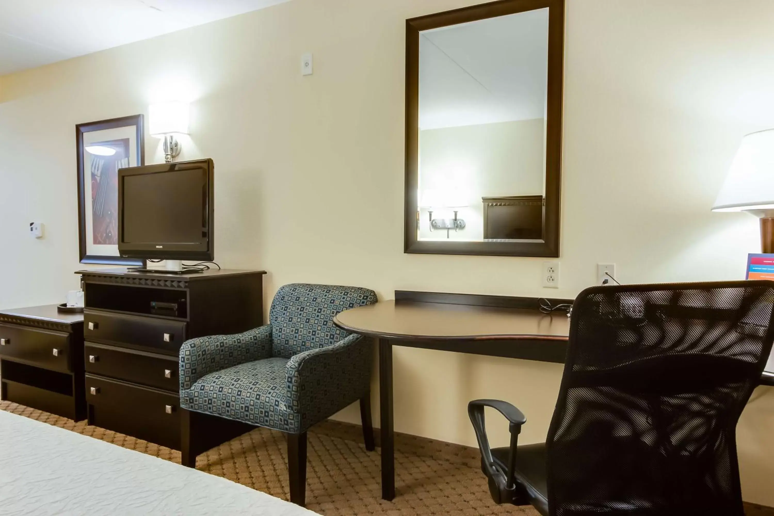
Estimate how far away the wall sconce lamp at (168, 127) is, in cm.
281.2
